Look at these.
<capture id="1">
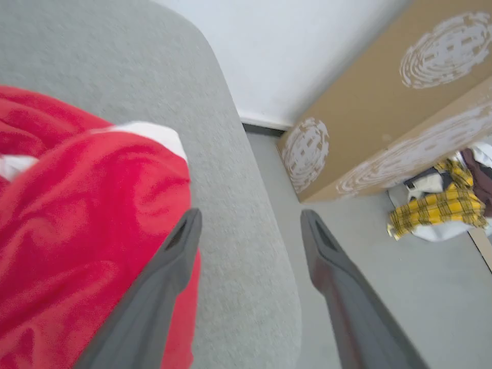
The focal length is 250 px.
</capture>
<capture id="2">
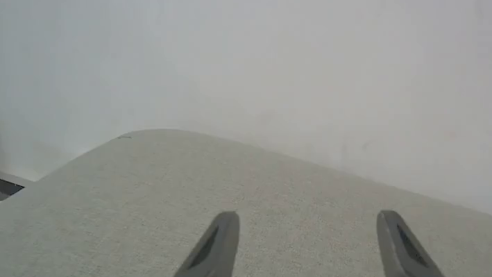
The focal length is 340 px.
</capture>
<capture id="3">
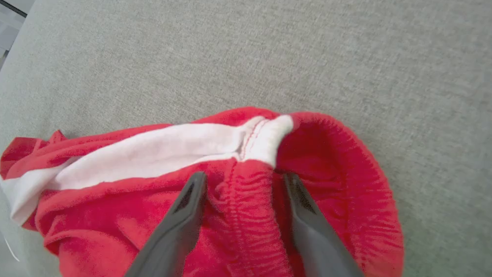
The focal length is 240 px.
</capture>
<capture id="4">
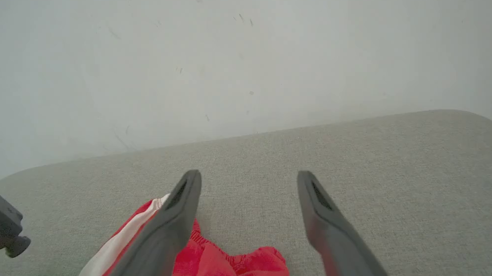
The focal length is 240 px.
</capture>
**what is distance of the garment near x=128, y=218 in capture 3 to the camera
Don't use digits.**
Fourteen centimetres.

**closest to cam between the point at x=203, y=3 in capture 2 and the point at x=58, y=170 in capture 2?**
The point at x=58, y=170 in capture 2.

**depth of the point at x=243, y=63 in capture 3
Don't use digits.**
Fifteen centimetres.

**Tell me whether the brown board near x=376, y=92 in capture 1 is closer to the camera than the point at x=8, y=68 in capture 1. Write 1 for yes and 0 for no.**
0

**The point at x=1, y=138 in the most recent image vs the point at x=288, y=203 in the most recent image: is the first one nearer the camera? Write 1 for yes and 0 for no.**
0

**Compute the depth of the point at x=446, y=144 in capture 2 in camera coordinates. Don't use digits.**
Fifty centimetres.

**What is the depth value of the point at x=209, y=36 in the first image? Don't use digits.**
Fifty-five centimetres.

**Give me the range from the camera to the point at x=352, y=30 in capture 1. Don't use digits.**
Sixty-five centimetres.

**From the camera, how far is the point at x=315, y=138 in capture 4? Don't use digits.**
Forty-three centimetres.

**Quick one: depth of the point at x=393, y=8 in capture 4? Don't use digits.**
Forty-nine centimetres.

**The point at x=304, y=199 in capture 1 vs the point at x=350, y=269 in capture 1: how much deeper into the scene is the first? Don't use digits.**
Eighty-four centimetres.

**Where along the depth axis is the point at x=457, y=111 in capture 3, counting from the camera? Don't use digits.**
Eleven centimetres.

